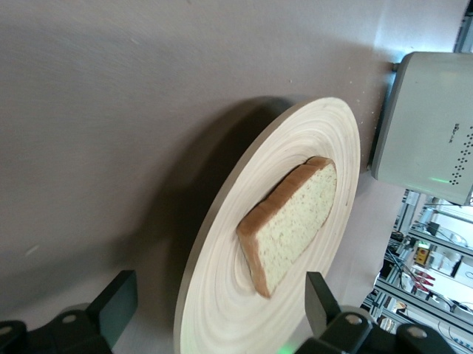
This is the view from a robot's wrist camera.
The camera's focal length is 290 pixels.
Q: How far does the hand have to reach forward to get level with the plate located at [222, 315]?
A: 6.8 centimetres or so.
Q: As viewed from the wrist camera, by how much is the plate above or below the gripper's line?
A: Shift 5.6 centimetres down to line up.
